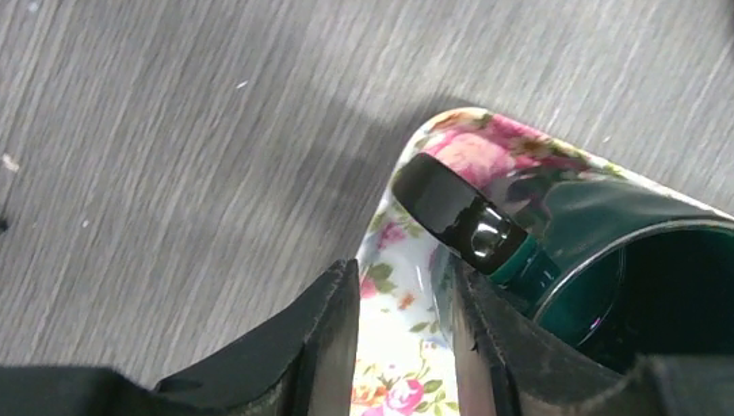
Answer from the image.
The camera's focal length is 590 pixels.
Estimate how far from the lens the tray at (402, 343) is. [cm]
22.5 cm.
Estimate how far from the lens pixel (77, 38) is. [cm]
18.3 cm.
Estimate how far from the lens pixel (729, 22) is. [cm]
20.7 cm.
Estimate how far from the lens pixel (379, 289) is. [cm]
21.7 cm.
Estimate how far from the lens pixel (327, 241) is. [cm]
21.3 cm.
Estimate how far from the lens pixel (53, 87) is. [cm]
18.6 cm.
